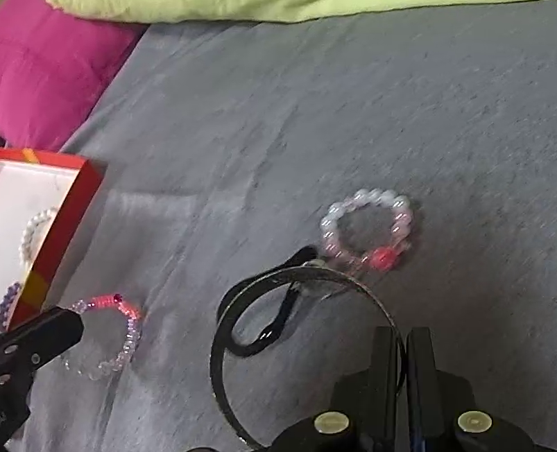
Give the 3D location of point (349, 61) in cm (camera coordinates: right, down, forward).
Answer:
(5.0, -12.6, 30.6)

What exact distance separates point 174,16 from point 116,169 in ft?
0.604

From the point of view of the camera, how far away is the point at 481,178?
0.190 m

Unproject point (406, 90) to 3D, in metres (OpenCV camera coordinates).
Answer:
(0.079, -0.088, 0.256)

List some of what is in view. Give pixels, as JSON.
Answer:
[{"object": "metal bangle", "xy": [248, 342]}]

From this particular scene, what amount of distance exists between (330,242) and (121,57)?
1.609ft

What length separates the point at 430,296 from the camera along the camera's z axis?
17.1cm

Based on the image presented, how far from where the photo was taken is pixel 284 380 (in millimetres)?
185

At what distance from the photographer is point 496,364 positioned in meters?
0.141

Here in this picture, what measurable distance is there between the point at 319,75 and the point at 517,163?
17.7 cm

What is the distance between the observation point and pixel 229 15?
414 millimetres

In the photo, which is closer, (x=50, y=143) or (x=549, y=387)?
(x=549, y=387)

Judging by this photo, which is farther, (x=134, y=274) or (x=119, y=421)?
(x=134, y=274)

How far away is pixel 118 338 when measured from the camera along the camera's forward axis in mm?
261

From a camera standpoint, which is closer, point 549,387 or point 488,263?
point 549,387

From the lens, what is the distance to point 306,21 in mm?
389

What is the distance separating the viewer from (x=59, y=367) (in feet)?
0.920

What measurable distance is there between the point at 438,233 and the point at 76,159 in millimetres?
342
